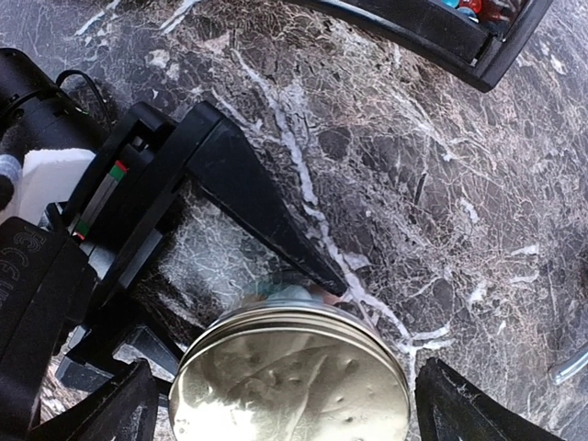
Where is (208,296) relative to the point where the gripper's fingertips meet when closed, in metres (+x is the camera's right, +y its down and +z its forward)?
(-0.041, -0.013, 0.065)

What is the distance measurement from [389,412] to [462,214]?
0.110 metres

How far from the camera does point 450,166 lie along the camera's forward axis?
148 mm

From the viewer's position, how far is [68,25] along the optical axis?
15.8cm

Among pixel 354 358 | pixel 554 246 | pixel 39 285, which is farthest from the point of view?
pixel 554 246

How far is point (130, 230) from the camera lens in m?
0.091

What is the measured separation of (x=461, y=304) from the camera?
0.151 meters

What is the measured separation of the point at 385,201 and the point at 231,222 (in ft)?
0.253

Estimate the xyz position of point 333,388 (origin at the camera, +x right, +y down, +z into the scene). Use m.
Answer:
(0.014, 0.050, 0.085)

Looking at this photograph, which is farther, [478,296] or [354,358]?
[478,296]

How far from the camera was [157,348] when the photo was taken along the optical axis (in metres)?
0.144

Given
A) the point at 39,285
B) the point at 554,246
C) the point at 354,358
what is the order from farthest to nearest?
1. the point at 554,246
2. the point at 354,358
3. the point at 39,285

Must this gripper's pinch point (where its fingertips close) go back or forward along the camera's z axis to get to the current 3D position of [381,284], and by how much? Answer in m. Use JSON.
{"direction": "forward", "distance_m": 0.059}

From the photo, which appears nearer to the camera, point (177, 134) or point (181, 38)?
point (177, 134)

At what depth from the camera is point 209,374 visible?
8.7 centimetres

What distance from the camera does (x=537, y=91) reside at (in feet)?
0.463

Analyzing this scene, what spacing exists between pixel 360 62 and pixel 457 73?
51 millimetres

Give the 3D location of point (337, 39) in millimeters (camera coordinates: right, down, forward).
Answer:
(28, -97, 148)

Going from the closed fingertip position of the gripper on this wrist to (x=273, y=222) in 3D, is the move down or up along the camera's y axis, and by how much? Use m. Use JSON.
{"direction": "up", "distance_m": 0.051}

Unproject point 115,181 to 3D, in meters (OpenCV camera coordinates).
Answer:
(-0.053, -0.013, 0.089)

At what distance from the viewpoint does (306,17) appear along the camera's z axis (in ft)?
0.488

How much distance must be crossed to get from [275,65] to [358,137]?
0.189ft

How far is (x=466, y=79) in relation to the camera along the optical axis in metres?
0.120

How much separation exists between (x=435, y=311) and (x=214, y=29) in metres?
0.197

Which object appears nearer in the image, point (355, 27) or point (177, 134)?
point (177, 134)

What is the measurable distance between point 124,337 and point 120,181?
0.082 metres

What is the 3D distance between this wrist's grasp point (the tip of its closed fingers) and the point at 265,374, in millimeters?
12
